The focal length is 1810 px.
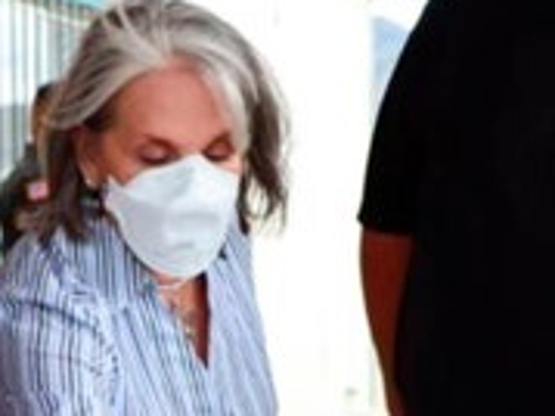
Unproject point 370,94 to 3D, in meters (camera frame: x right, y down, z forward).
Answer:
(0.62, -0.76, 12.33)

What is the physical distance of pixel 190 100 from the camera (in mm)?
1993

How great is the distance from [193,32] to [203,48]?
0.07 feet

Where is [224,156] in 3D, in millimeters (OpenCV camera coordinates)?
(-60, -58, 2053)

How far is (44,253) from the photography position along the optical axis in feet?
6.38

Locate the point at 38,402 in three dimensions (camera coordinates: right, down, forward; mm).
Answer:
(-241, 196, 1817)

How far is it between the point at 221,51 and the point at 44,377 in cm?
42

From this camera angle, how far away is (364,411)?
470 inches

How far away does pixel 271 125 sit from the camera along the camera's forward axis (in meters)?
2.14

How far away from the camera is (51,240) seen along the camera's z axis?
1965mm

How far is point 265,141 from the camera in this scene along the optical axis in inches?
84.5

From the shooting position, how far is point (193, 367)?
2.01m

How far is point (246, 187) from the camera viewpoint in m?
2.16

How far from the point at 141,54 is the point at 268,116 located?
22 cm

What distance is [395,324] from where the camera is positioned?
258 cm
